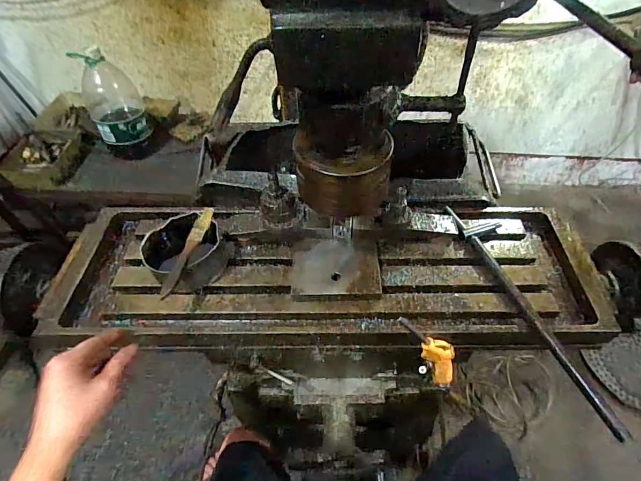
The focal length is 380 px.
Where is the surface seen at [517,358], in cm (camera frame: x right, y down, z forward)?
(70.6, 42.2, 130.0)

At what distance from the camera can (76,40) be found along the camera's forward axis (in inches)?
61.84

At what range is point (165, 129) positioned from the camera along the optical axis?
145.2 centimetres

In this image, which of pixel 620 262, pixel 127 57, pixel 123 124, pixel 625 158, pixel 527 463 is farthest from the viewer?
pixel 625 158

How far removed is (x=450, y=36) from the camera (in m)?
1.424

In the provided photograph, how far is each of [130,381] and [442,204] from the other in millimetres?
1184

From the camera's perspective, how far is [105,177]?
1450 mm

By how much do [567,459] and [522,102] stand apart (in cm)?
138.9

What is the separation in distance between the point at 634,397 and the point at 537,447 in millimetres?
421

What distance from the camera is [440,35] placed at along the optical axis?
1.427 m

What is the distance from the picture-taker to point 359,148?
0.423 meters

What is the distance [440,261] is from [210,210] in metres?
0.363

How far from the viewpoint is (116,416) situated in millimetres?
1247

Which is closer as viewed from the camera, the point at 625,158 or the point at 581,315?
the point at 581,315

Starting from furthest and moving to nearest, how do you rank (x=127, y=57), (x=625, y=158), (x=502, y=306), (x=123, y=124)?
(x=625, y=158), (x=127, y=57), (x=123, y=124), (x=502, y=306)

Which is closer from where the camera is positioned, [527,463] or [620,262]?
[620,262]

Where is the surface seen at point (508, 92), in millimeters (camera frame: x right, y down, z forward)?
(820, -637, 1576)

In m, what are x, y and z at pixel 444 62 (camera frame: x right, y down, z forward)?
(0.510, -0.724, 1.504)

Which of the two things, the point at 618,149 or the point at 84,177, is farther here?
the point at 618,149

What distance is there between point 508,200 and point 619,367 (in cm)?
95.1

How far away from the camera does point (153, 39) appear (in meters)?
1.532

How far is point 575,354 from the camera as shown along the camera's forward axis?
4.491ft

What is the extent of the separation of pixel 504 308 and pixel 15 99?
207.4 cm
